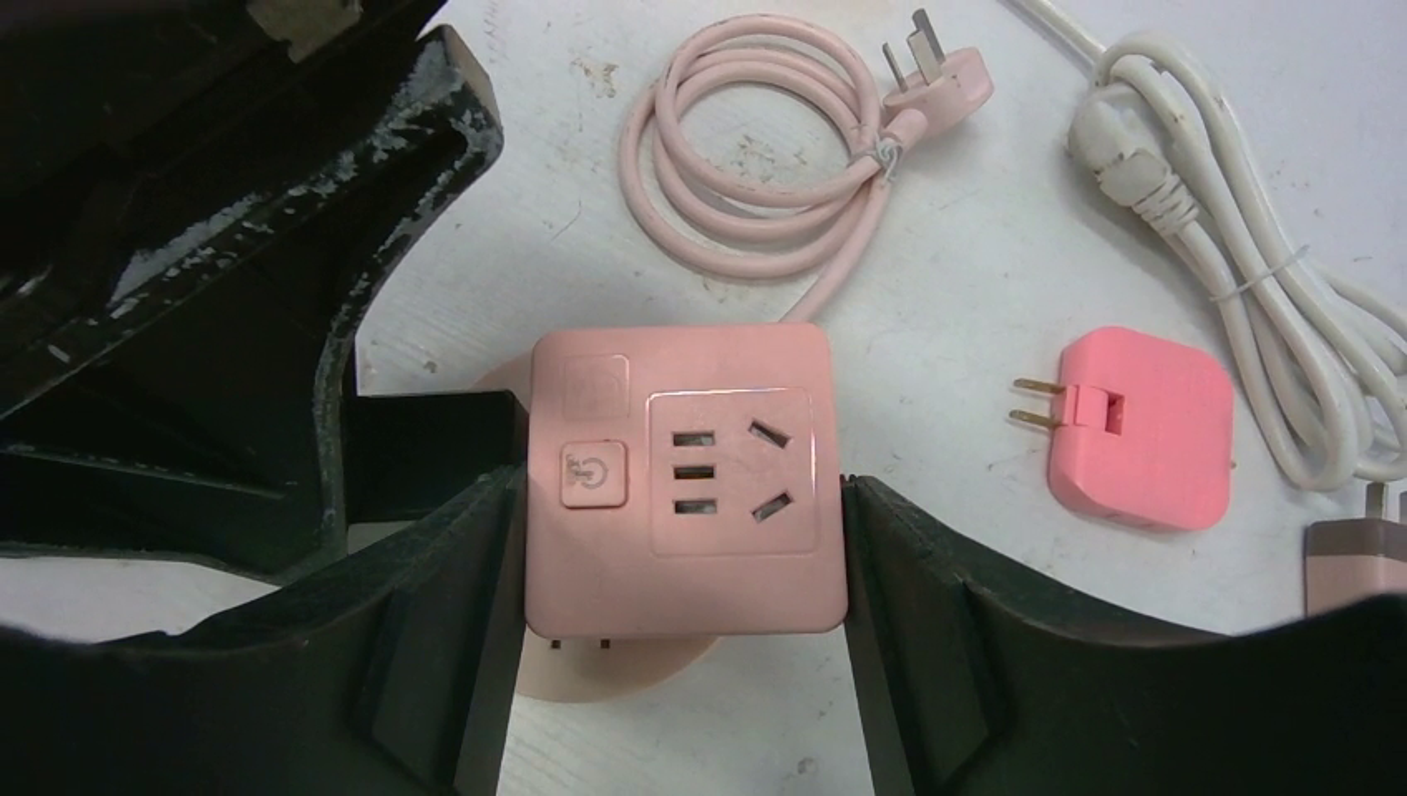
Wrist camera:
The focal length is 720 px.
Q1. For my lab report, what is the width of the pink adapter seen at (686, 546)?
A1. around 5.8 centimeters

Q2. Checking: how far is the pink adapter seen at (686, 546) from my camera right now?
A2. around 13.1 centimeters

